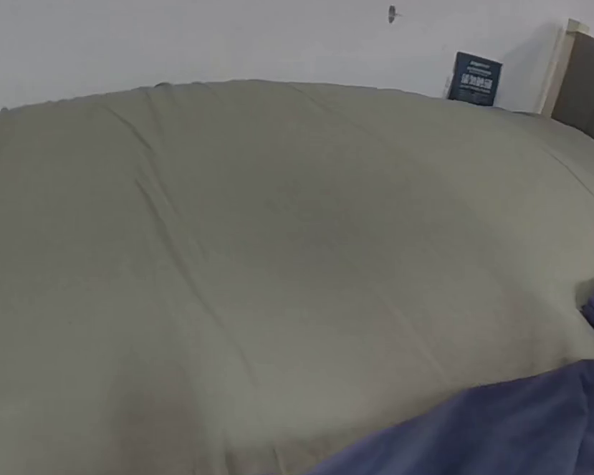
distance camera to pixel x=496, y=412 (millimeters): 198
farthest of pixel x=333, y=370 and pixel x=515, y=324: pixel x=515, y=324
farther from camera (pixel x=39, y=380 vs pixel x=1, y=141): pixel x=1, y=141
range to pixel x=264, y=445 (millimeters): 187
